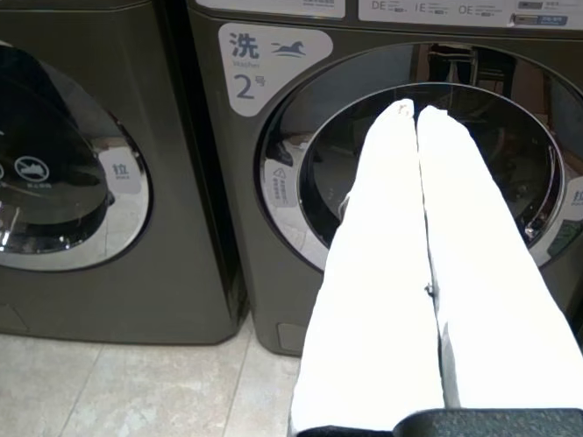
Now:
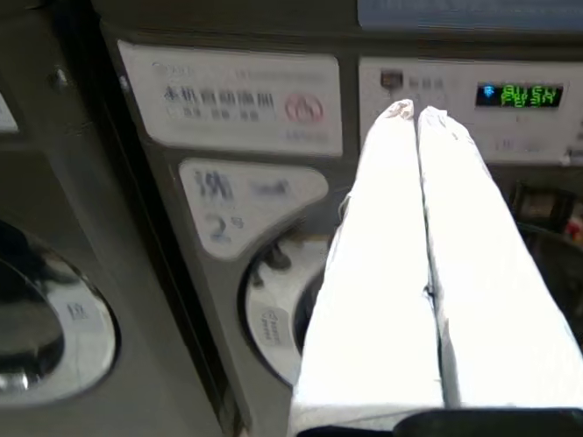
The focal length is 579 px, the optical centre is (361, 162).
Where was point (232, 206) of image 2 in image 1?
[257, 65]
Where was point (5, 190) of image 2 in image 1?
[78, 51]
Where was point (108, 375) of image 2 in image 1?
[138, 237]
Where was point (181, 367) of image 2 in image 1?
[200, 236]
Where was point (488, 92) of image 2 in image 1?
out of view
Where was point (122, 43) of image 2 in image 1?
out of view
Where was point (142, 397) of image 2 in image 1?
[166, 264]
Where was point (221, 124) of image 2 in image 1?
out of view
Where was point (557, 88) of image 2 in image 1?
out of view
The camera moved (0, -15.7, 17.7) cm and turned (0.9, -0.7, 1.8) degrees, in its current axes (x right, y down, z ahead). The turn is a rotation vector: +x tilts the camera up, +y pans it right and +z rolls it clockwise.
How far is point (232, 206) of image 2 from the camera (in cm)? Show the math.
Same point in image 1: (257, 65)
Lens distortion: small
Without the rotation = (257, 65) rotated by (-0.9, 0.7, -1.8) degrees = (262, 78)
Parallax in y = 78 - 206 = -128 px
Pixels from centre = 78 - 162 = -84 px
Depth = (focal length × move down - pixels from centre × move ahead) / parallax = (579 × (-15.7) - (-84) × 17.7) / (-128) = (-9090.3 - (-1486.8)) / (-128) = -7603.5 / (-128) = 59.4 cm
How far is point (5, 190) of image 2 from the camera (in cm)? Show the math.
Same point in image 1: (78, 51)
Lens distortion: small
Without the rotation = (78, 51) rotated by (-0.9, 0.7, -1.8) degrees = (84, 70)
Parallax in y = 70 - 190 = -120 px
Pixels from centre = 70 - 162 = -92 px
Depth = (focal length × move down - pixels from centre × move ahead) / parallax = (579 × (-15.7) - (-92) × 17.7) / (-120) = (-9090.3 - (-1628.4)) / (-120) = -7461.9 / (-120) = 62.2 cm
